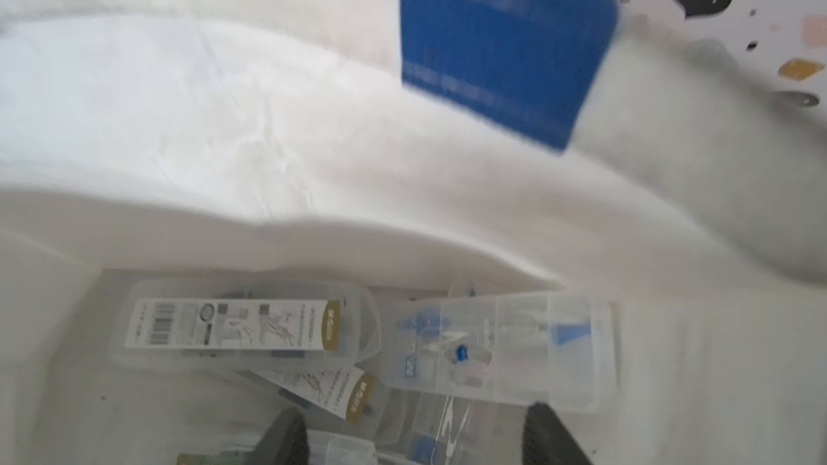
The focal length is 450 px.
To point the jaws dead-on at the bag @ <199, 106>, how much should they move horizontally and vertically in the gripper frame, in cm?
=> left: 6.6 / up: 4.3
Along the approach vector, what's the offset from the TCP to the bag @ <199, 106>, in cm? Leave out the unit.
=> 6.7
